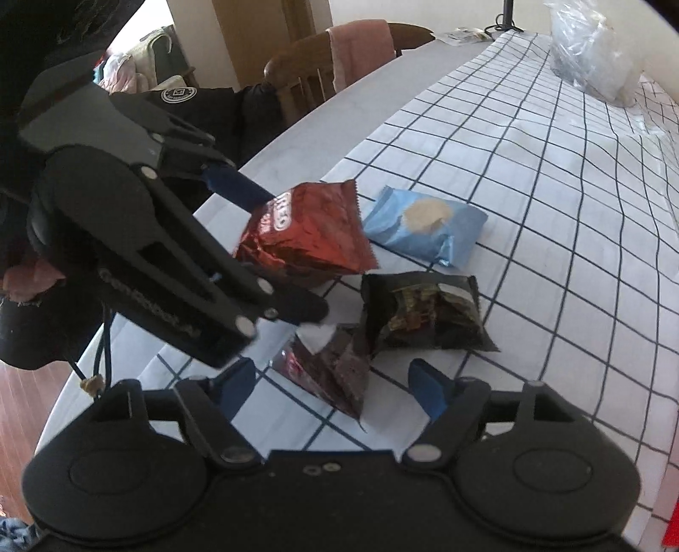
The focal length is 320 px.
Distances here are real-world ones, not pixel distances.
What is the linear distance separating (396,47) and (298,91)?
11.06 inches

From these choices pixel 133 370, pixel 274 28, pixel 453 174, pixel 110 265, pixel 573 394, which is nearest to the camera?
pixel 110 265

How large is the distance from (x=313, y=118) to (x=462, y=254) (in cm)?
26.2

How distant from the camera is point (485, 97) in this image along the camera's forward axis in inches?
13.11

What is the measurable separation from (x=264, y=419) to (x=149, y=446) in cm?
12.3

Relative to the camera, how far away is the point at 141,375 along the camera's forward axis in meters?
0.192

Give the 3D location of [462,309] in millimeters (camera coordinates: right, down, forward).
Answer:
(67, 10, 155)

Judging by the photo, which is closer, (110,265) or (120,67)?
(110,265)

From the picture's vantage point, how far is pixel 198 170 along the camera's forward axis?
16.2 centimetres

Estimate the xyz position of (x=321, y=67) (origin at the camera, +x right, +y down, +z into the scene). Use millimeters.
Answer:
(-26, -502, 590)

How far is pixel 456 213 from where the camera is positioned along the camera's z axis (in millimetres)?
201

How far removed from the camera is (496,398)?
0.254 ft

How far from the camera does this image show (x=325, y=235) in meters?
0.154

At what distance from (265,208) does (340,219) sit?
0.044 m

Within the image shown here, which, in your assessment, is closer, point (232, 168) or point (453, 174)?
point (232, 168)

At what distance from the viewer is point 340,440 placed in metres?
0.156

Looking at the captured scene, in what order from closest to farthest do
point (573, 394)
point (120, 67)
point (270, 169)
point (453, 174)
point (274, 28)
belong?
point (573, 394) → point (453, 174) → point (270, 169) → point (120, 67) → point (274, 28)

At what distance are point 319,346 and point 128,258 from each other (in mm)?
91

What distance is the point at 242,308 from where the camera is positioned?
4.35 inches

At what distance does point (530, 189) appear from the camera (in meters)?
0.231

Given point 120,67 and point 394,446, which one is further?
point 120,67

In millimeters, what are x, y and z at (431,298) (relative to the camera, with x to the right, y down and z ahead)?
(50, 5, 157)

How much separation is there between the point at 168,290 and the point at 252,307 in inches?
1.59
